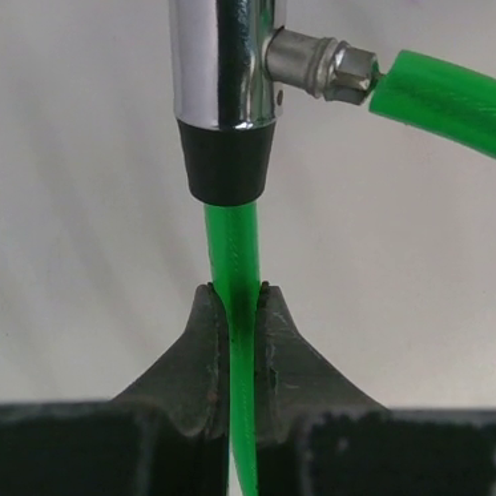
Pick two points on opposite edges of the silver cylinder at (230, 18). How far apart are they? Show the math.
Physical size ≈ 1.9 cm
Opposite edges: (170, 18), (283, 18)
Size in pixels = 283 − 170 = 113 px
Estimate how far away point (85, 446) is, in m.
0.033
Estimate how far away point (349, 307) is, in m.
0.289
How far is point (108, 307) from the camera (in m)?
0.298
